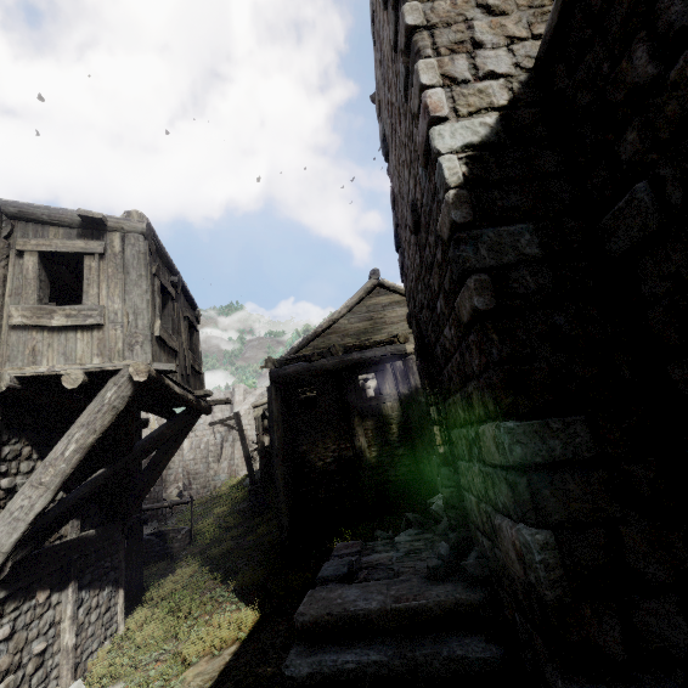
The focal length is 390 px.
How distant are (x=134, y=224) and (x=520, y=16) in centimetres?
653

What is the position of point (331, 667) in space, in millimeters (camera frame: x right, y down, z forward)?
(-123, 3341, 4161)

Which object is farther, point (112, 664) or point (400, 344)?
point (400, 344)

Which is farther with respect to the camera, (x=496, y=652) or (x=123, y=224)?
(x=123, y=224)

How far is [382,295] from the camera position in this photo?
15.7 meters

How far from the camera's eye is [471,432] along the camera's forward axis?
4.41 metres

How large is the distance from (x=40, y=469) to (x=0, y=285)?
9.99ft

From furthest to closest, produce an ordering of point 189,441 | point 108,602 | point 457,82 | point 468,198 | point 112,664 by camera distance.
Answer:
1. point 189,441
2. point 108,602
3. point 112,664
4. point 457,82
5. point 468,198

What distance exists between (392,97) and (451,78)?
2.90 m

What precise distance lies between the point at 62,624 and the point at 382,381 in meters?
10.6

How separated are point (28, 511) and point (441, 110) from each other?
287 inches

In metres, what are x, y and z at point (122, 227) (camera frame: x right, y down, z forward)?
(-3.94, -2.08, 6.92)

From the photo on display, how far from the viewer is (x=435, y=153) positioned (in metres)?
3.70

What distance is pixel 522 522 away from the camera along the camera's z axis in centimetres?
305

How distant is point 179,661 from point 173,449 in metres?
4.55

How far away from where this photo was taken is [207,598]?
31.8ft

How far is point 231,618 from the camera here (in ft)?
27.8

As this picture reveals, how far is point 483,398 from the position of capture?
361 cm

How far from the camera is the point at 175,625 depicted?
8.72m

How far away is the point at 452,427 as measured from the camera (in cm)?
562

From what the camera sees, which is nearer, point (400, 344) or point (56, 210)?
point (56, 210)

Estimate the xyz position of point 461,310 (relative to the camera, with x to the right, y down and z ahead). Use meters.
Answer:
(1.12, -0.32, 3.68)

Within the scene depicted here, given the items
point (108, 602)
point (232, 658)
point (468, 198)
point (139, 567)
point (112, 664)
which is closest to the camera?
point (468, 198)
